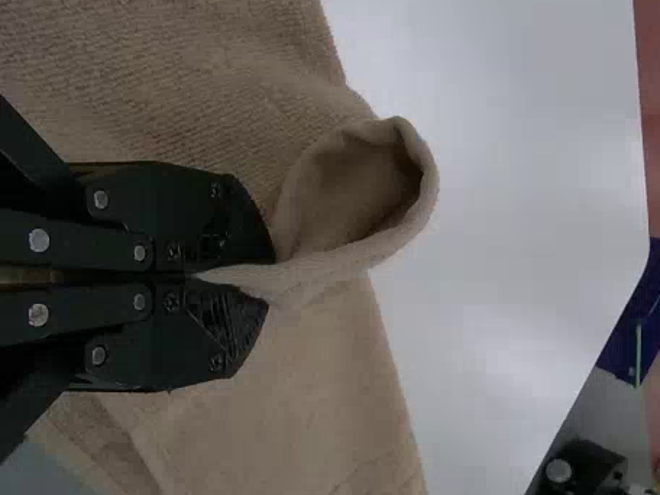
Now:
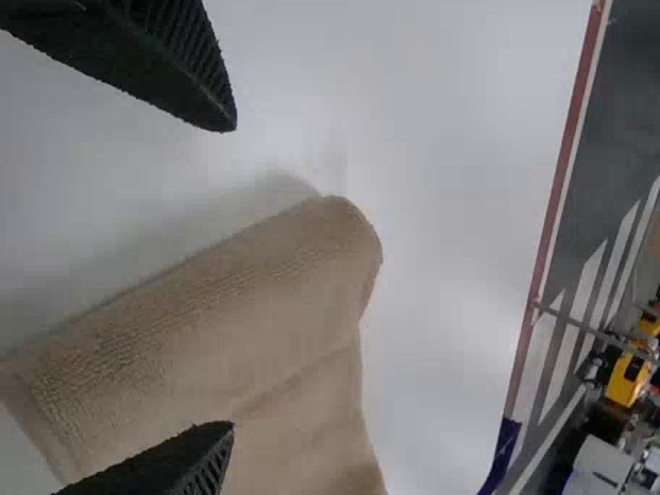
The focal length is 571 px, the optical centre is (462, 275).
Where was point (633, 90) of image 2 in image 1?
out of view
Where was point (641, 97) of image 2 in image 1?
out of view
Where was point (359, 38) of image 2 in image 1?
out of view
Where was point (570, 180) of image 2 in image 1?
out of view
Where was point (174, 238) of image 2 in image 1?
out of view
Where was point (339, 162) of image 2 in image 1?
out of view
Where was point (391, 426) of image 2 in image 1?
[471, 144]
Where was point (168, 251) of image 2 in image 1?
out of view
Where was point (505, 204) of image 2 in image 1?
out of view
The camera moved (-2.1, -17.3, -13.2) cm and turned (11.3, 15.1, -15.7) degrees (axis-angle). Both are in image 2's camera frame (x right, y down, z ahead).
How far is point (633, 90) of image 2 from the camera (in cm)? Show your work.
Same point in image 1: out of view, so can't triangulate
Depth ≈ 394.2 cm
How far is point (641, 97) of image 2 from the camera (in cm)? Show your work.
Same point in image 1: out of view, so can't triangulate
Depth ≈ 420.0 cm
